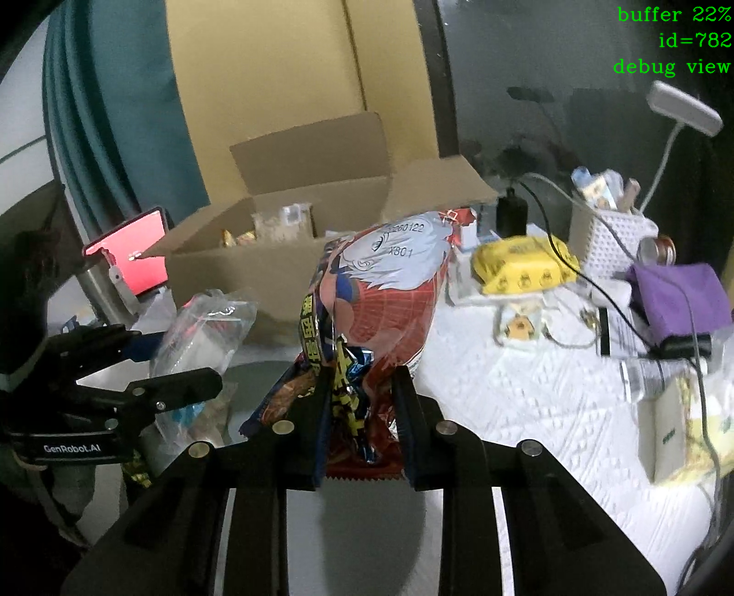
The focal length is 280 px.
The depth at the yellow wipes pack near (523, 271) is 28.2cm.
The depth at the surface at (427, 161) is 37.9cm.
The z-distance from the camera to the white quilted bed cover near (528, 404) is 21.2cm.
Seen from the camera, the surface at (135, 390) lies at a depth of 9.9cm.
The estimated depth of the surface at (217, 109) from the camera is 35.2cm.
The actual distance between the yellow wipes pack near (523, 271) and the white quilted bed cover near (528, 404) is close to 14.8cm.
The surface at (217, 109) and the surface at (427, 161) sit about 36.3cm from each other.
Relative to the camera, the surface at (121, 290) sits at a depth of 37.0cm.
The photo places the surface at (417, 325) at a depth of 11.2cm.
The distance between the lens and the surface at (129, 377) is 30.7cm.
